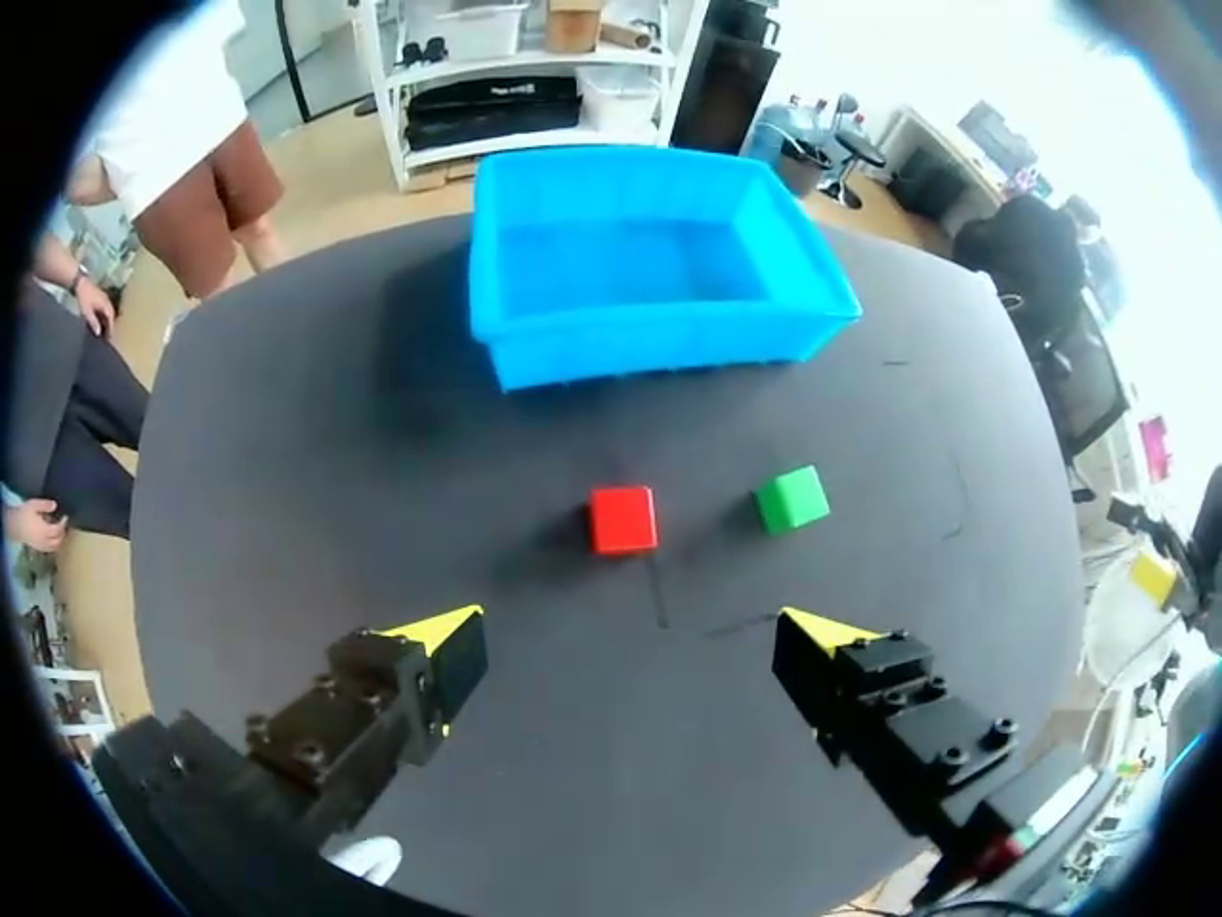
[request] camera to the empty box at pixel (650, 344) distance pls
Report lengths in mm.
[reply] 215
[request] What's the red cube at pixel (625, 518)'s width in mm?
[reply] 33
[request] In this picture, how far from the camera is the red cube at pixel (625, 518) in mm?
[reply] 195
